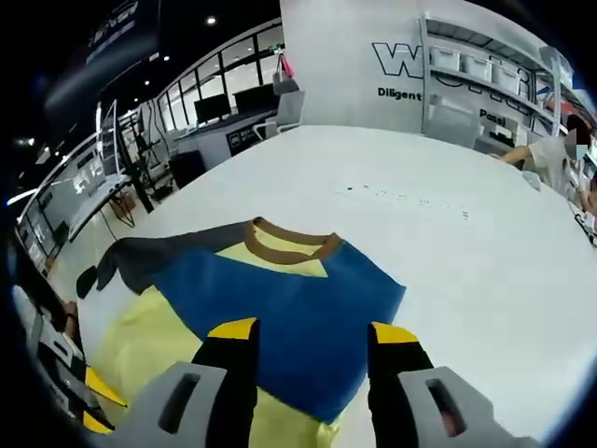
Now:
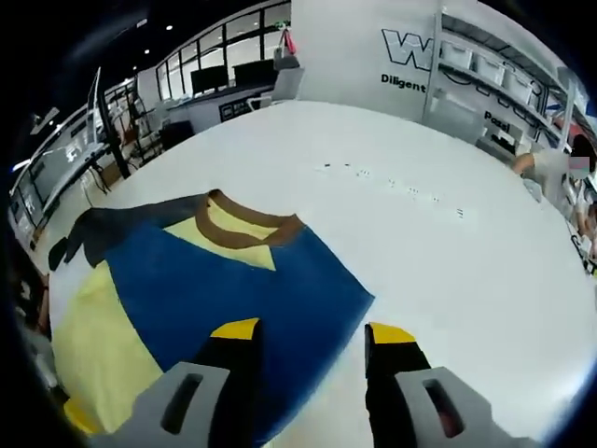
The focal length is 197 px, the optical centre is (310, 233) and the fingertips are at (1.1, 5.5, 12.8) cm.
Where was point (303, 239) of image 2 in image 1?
[344, 251]
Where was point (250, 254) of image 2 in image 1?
[303, 267]
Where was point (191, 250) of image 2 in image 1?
[246, 269]
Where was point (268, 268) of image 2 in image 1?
[321, 276]
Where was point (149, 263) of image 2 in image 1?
[205, 284]
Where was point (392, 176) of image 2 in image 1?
[405, 190]
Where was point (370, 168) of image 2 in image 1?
[386, 186]
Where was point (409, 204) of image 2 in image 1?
[423, 214]
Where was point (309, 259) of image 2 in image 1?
[352, 266]
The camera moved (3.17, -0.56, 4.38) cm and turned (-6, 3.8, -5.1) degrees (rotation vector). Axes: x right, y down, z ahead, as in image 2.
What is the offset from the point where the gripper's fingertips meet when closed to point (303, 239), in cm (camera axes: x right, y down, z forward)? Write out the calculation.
Match in image 1: (344, 251)
Lens distortion: small
Corrected for the turn = (344, 251) rotated by (6, -3.8, 5.1) degrees = (330, 233)
Parallax in x = 330 − 303 = 27 px
Pixels from centre = 330 − 310 = 20 px
Depth = (focal length × move right − pixels from centre × move ahead) / parallax = (197 × 3.17 − 20 × 4.38) / 27 = (624.49 − 87.6) / 27 = 536.89 / 27 = 19.9 cm
Right of the camera = (x − centre x) × depth / focal length = (303 − 310) × 19.9 / 197 = -0.7 cm
Down from the camera = (y − centre y) × depth / focal length = (239 − 233) × 19.9 / 197 = 0.6 cm
From the fingertips = (right, down, depth) − fingertips = (-0.7, 0.6, 19.9) − (1.1, 5.5, 12.8) = (-1.8, -4.9, 7.1) cm
Between the fingers? no
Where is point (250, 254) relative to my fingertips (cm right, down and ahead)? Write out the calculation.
Match in image 1: (303, 267)
Lens distortion: small
Corrected for the turn = (303, 267) rotated by (6, -3.8, 5.1) degrees = (288, 245)
Parallax in x = 288 − 250 = 38 px
Pixels from centre = 288 − 310 = -22 px
Depth = (focal length × move right − pixels from centre × move ahead) / parallax = (197 × 3.17 − (-22) × 4.38) / 38 = (624.49 − (-96.36)) / 38 = 720.85 / 38 = 19.0 cm
Right of the camera = (x − centre x) × depth / focal length = (250 − 310) × 19.0 / 197 = -5.8 cm
Down from the camera = (y − centre y) × depth / focal length = (254 − 233) × 19.0 / 197 = 2.0 cm
From the fingertips = (right, down, depth) − fingertips = (-5.8, 2.0, 19.0) − (1.1, 5.5, 12.8) = (-6.9, -3.5, 6.2) cm
Between the fingers? no
